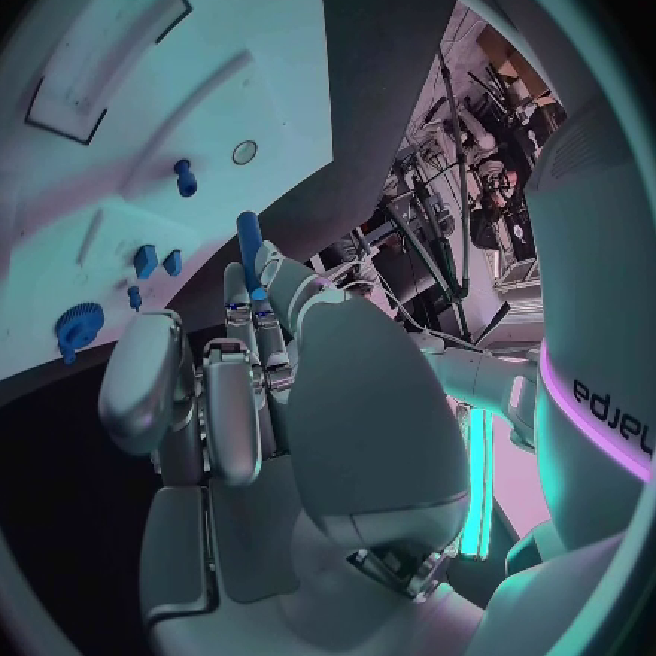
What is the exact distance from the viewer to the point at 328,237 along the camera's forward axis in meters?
0.543

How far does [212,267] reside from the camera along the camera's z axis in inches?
11.11

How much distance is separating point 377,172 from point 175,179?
1.113ft

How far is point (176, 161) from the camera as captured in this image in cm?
9.4

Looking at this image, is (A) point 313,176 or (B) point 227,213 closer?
(B) point 227,213

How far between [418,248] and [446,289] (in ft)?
0.500

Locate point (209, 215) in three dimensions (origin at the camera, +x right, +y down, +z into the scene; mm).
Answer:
(-118, -93, 169)

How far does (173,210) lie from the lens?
12.9cm

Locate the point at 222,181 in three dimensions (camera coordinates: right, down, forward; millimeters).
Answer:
(-89, -104, 143)

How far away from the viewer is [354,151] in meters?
0.235

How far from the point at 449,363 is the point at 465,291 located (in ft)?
1.055

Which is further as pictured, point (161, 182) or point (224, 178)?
point (224, 178)

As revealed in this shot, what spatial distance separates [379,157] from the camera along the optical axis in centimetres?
28.2

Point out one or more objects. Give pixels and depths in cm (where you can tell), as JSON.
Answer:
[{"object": "blue peg", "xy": [185, 176], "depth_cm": 9.8}, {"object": "gear", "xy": [78, 328]}, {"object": "short blue cylinder", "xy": [249, 249]}]

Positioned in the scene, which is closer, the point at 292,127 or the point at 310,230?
the point at 292,127

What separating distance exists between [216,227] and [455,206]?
120.64 inches

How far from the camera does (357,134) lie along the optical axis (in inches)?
8.06

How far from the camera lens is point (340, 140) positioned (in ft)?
0.661
